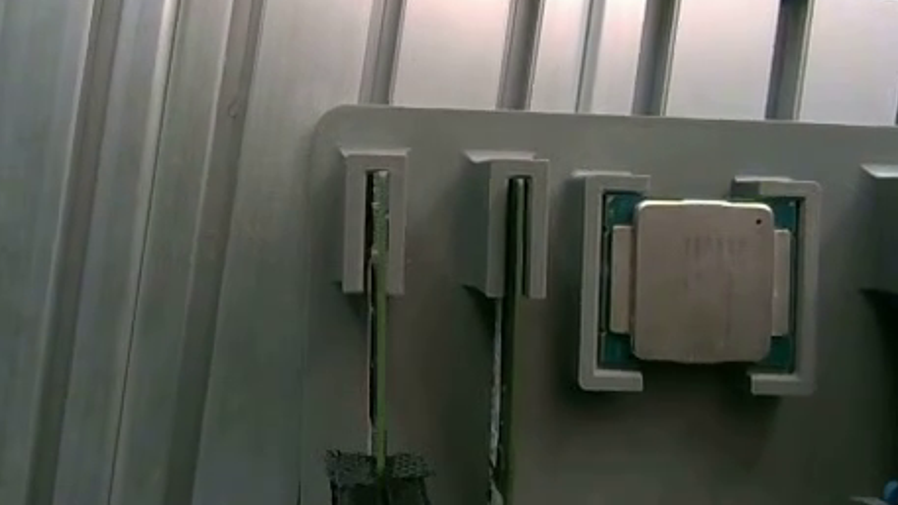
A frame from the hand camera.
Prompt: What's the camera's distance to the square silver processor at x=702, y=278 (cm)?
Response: approximately 20.6 cm

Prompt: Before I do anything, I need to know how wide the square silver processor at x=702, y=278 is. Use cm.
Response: approximately 3.8 cm

